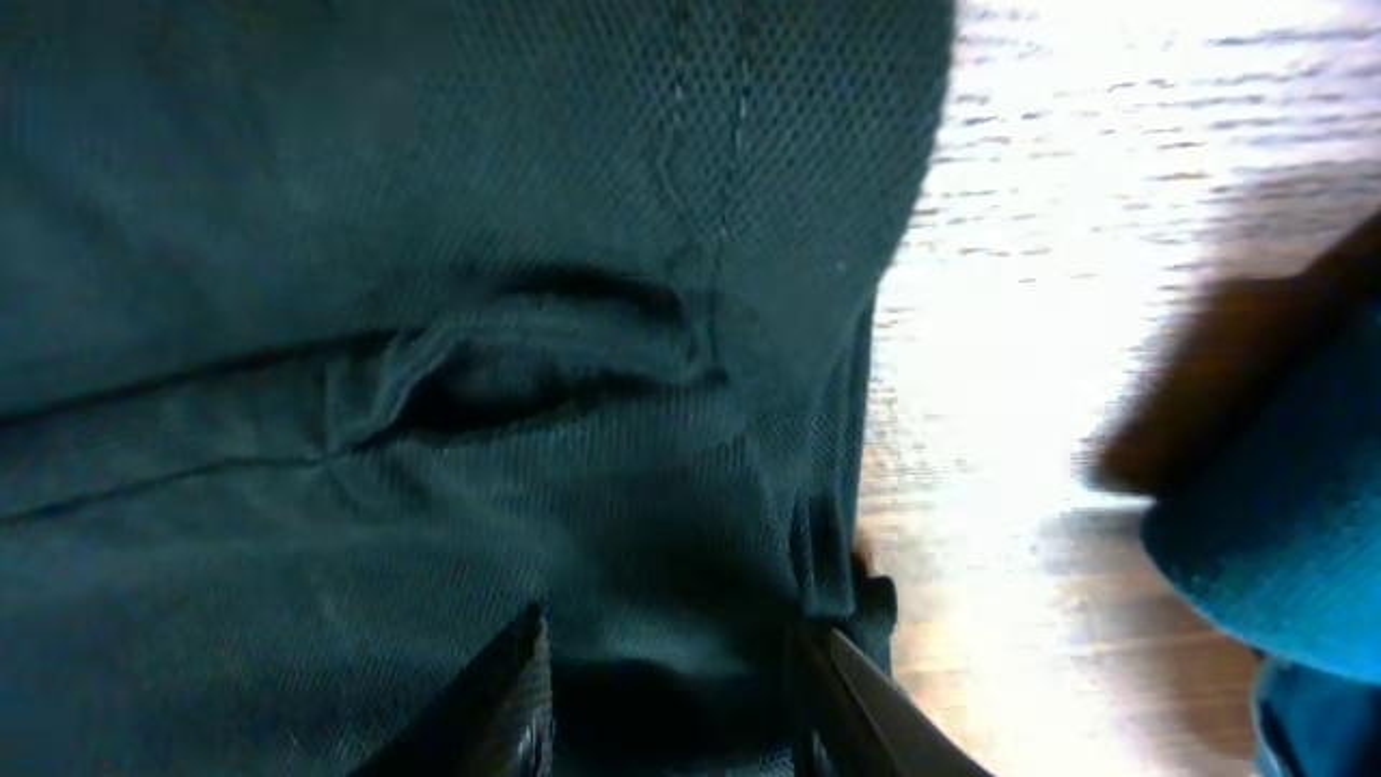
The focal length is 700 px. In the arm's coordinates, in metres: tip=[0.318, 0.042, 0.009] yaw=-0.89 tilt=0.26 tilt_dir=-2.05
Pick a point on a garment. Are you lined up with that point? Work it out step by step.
Garment: at (447, 249)
Going straight down, the gripper lands at: (678, 607)
Error right in the image: about -0.023 m
Error up in the image: about 0.052 m
Image right, in the arm's axes = (cos(yaw), sin(yaw)) = (cos(-0.89), sin(-0.89)) = (0.629, -0.777)
Image up, in the arm's axes = (-sin(yaw), cos(yaw)) = (0.777, 0.629)
Move = error right * image right + error up * image up = -0.023 * (0.629, -0.777) + 0.052 * (0.777, 0.629) = (0.026, 0.051) m
New position = tip + move = (0.318, 0.042) + (0.026, 0.051) = (0.344, 0.093) m
Distance to move = sqrt(0.026^2 + 0.051^2) = 0.057 m
Lined up (within 0.02 m)? 0.057 >= 0.02, so no
